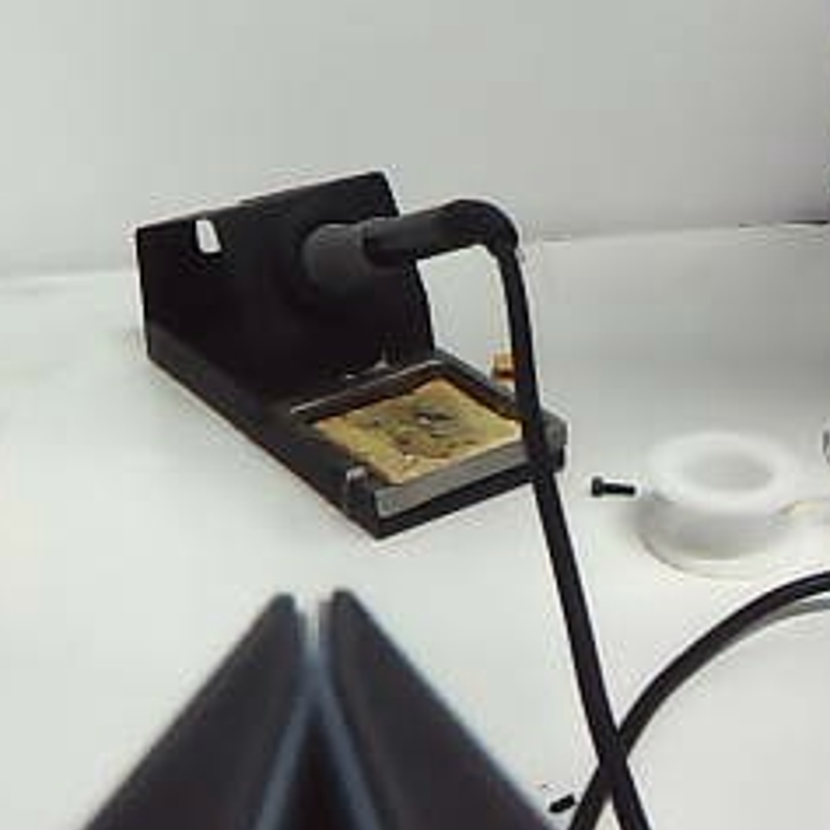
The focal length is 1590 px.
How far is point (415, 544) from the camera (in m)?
0.482
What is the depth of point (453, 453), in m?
0.511
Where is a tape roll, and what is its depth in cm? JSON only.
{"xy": [719, 499], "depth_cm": 47.3}
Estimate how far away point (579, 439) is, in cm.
54.2
